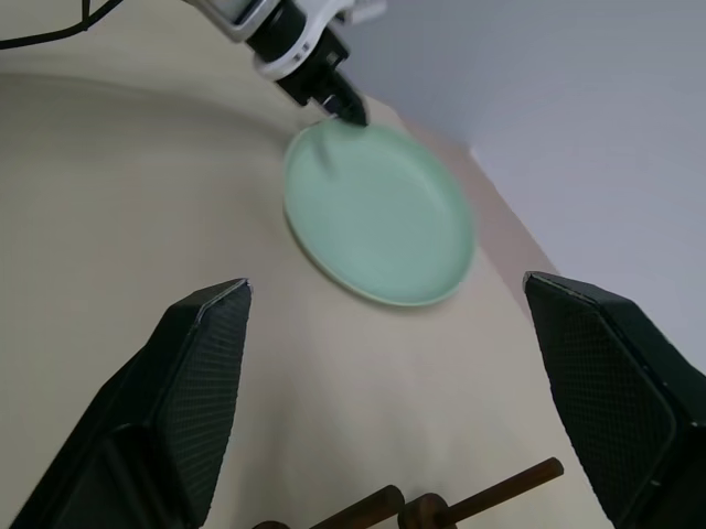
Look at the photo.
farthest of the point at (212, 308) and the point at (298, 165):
The point at (298, 165).
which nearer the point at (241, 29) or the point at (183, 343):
The point at (183, 343).
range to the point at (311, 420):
24.3 cm.
